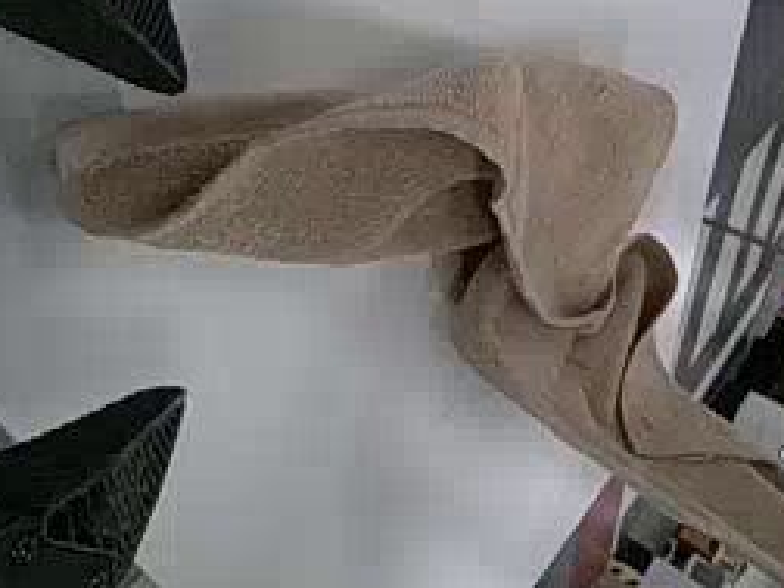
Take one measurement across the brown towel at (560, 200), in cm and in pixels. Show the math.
Actual size ~ 17.9 cm
Opposite edges: (476, 365), (623, 77)
Size in pixels = sqrt((623 - 476)**2 + (365 - 77)**2) = 323 px
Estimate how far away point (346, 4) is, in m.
0.237
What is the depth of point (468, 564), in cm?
59.4
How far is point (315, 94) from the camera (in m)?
0.241
